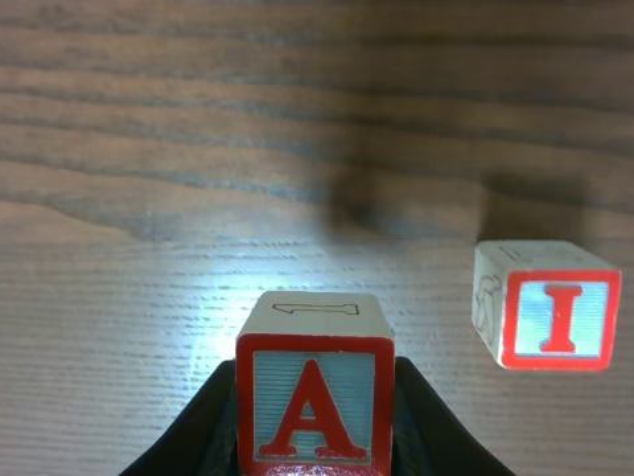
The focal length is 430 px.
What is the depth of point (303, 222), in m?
0.149
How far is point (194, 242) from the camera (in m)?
0.155
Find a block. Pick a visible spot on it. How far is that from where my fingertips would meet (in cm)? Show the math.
Where the fingertips would meet: at (306, 393), depth ≈ 9.5 cm
Block: at (316, 337), depth ≈ 7.6 cm
Forward = object depth − fingertip depth = 7.6 − 9.5 = -1.9 cm
Right of the fingertips ≈ 0.2 cm
Down from the fingertips ≈ -1.7 cm
Total distance = √(forward² + right² + down²) = √((-1.9)² + 0.2² + (-1.7)²) = 2.6 cm
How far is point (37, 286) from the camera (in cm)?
16.6
